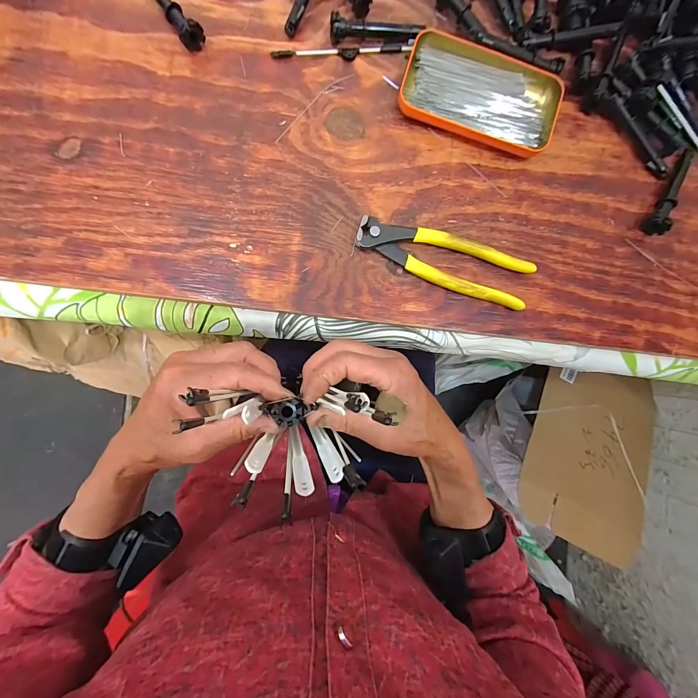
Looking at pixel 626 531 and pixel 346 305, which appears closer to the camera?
pixel 346 305

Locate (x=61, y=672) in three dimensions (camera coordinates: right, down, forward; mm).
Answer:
(-183, 206, 207)

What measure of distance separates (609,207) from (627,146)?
0.07 meters

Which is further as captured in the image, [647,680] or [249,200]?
[647,680]

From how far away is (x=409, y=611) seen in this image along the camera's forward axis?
210mm

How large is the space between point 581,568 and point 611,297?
4.041 ft

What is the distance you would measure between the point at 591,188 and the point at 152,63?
0.43m

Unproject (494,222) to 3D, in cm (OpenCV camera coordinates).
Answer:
(14.0, -12.1, 31.1)

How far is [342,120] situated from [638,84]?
0.29m

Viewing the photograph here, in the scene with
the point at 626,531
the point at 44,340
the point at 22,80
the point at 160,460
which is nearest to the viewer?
the point at 160,460

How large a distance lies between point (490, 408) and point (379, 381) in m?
0.82

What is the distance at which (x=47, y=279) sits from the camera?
0.28m

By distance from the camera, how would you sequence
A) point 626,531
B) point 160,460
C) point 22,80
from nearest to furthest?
point 160,460, point 22,80, point 626,531

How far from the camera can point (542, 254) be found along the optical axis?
0.32 metres

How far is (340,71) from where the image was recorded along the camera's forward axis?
30.5cm

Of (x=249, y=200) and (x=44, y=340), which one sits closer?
(x=249, y=200)

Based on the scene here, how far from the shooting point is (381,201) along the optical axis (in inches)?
11.93

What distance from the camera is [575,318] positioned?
12.37 inches

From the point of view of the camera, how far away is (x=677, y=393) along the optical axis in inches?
33.02

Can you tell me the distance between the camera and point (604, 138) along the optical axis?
33.0 centimetres

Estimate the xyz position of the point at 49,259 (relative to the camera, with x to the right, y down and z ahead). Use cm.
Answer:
(-25.6, -7.7, 27.8)

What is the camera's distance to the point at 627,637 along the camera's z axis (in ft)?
3.07

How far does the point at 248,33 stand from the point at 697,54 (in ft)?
1.42
